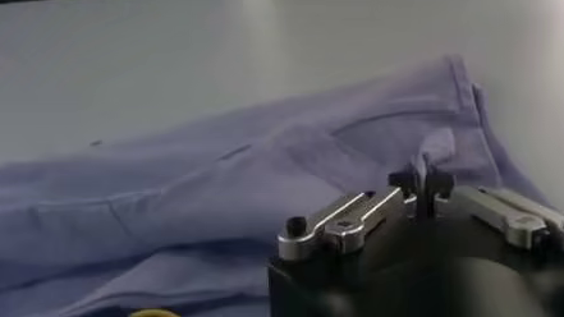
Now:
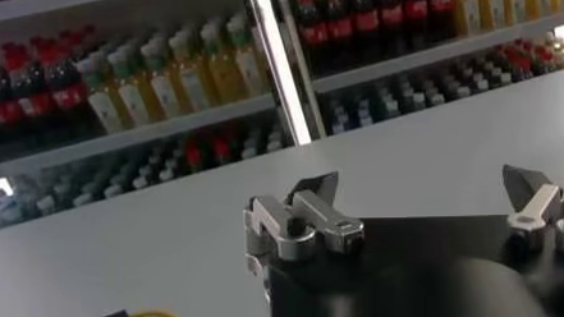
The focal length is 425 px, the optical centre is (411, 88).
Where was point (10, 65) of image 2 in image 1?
out of view
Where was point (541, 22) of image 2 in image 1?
out of view
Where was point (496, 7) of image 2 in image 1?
out of view
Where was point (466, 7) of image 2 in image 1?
out of view
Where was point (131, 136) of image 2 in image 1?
out of view
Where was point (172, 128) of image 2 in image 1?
out of view
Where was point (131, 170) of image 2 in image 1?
hidden
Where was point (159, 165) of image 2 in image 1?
hidden
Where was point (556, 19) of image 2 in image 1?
out of view
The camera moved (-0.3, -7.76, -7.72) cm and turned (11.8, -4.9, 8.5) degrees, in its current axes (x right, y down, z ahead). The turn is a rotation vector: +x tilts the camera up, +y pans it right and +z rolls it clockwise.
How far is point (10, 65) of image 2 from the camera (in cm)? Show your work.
Match in image 1: out of view, so can't triangulate
Estimated depth ≈ 100.5 cm
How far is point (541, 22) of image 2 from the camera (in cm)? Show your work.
Match in image 1: out of view, so can't triangulate
Estimated depth ≈ 122.1 cm
